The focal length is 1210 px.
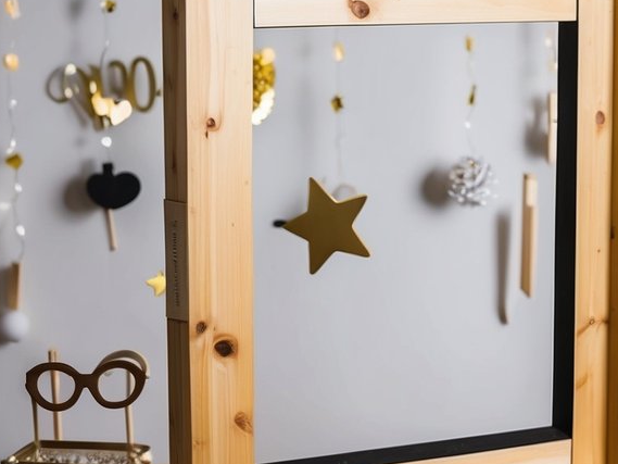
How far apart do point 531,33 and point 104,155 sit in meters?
0.67

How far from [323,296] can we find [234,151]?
512 mm

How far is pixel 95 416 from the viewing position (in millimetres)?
1852

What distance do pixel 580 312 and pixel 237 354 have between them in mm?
435

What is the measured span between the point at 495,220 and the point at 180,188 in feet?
2.51

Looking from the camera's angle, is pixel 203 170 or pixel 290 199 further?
pixel 290 199

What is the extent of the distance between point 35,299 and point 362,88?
582mm

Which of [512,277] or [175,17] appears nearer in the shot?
[175,17]

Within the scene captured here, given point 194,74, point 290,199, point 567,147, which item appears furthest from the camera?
point 290,199

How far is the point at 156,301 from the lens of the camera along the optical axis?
1.85 metres

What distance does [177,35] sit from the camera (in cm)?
120

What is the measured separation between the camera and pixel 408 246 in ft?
6.03

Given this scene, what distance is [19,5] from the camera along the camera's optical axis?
1806 mm

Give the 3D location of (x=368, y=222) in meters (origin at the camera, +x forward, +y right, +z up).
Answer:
(1.84, 0.09, 0.01)

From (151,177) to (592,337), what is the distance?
73 centimetres

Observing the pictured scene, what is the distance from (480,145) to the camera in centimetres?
185

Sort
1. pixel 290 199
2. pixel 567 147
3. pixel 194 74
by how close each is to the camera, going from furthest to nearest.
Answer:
pixel 290 199, pixel 567 147, pixel 194 74

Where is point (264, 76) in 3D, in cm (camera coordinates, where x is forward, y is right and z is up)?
(176, -6, 22)

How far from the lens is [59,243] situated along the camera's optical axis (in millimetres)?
1832

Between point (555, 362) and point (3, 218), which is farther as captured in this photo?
point (3, 218)

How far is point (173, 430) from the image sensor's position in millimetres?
1238

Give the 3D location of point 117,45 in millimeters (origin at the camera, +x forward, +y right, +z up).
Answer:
(1816, -280, 274)

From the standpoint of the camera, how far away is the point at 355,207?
1.33 meters
